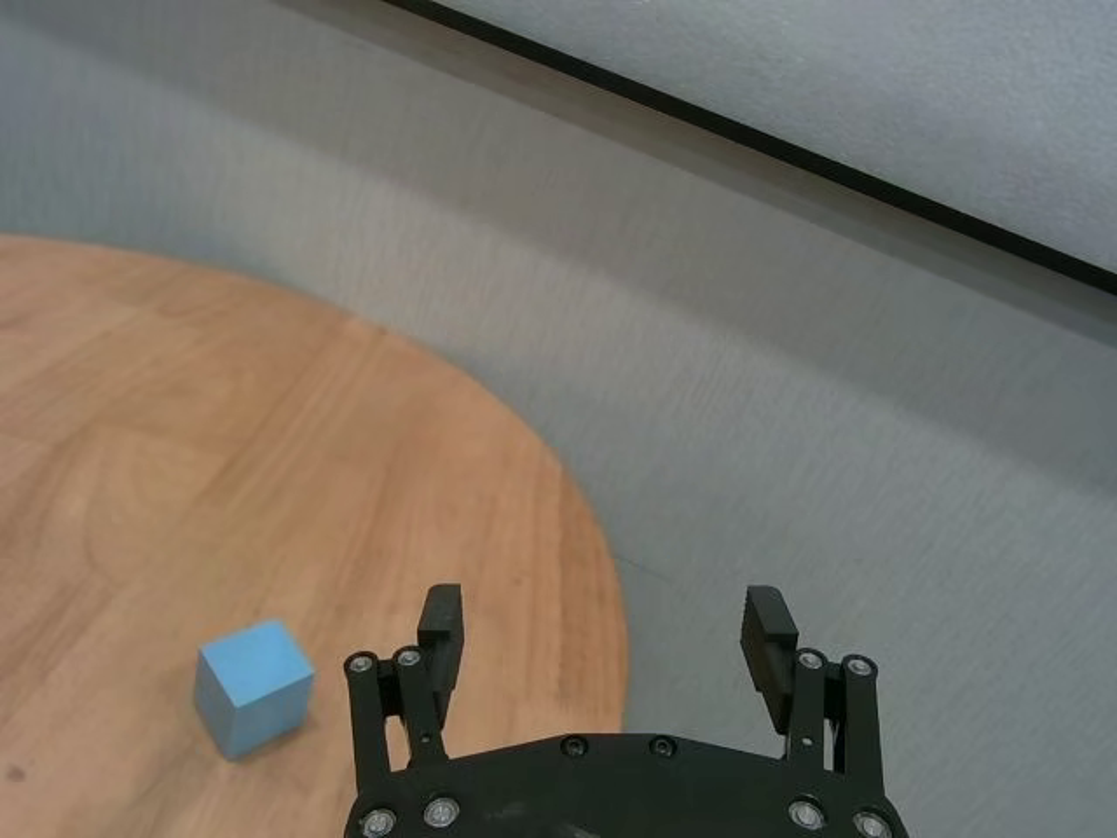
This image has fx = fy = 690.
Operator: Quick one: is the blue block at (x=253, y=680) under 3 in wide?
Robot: Yep
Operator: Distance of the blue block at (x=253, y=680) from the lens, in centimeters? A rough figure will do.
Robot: The blue block at (x=253, y=680) sits about 24 cm away.
